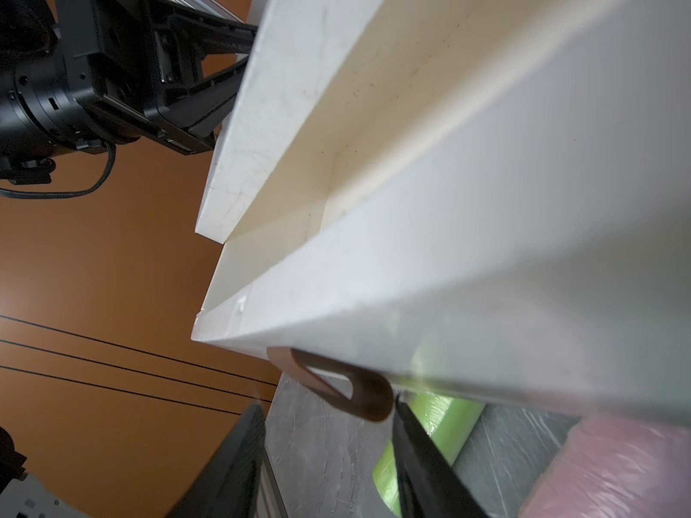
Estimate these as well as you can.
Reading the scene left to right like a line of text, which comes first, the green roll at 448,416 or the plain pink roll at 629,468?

the green roll

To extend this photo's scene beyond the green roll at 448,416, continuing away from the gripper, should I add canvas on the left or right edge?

right

